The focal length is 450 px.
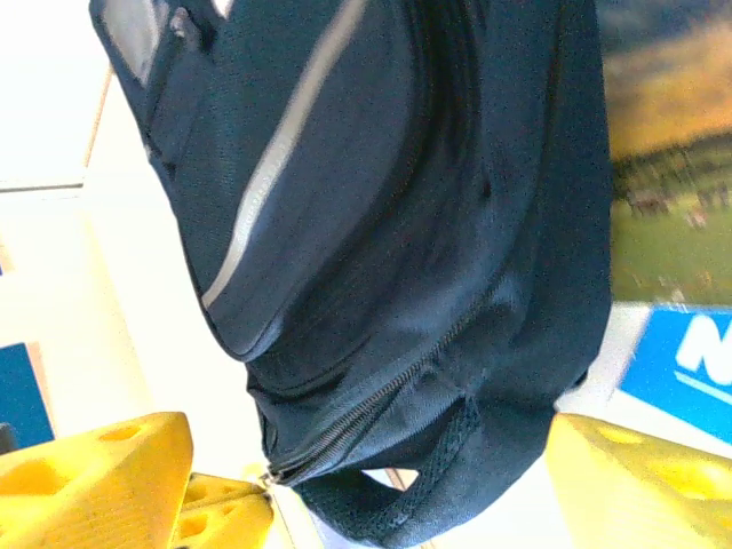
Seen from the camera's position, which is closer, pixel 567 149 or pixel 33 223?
pixel 567 149

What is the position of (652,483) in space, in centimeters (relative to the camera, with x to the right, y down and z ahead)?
(4.2, 3.0, 6.4)

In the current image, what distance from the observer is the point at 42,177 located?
71.3 cm

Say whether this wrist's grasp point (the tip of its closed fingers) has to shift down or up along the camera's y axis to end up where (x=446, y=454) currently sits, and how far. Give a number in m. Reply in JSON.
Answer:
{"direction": "down", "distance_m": 0.030}

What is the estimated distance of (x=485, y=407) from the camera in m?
0.149

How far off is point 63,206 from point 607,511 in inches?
34.41

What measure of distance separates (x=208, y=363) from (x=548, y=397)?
42.2 cm

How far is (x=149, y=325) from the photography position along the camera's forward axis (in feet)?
2.068

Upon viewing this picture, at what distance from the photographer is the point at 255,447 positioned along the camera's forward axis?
1.500 ft

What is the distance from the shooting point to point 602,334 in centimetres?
15.3

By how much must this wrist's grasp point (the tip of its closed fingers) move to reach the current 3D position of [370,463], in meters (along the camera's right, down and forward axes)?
(0.001, 0.045, 0.091)

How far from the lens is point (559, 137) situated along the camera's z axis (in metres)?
0.128

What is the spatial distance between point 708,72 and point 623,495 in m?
0.135

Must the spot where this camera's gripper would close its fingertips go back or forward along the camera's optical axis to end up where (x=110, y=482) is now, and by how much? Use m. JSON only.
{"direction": "back", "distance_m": 0.027}

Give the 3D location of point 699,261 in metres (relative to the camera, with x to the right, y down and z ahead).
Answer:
(0.111, -0.004, 0.147)

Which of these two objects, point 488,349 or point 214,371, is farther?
point 214,371

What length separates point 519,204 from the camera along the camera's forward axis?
4.90 inches

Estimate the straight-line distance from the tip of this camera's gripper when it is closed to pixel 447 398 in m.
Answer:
0.064

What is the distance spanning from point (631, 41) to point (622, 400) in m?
0.138

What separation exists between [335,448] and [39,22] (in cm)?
55.7

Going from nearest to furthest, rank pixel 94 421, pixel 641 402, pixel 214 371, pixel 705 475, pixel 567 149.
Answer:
1. pixel 705 475
2. pixel 567 149
3. pixel 641 402
4. pixel 214 371
5. pixel 94 421

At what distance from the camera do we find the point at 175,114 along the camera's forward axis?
0.291 meters

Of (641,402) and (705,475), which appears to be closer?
(705,475)

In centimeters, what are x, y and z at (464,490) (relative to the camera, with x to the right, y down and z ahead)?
(3.5, 7.6, 15.7)

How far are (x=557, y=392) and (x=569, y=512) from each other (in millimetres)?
77

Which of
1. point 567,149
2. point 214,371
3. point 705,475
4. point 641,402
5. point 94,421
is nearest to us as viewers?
point 705,475

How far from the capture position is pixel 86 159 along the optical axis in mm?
699
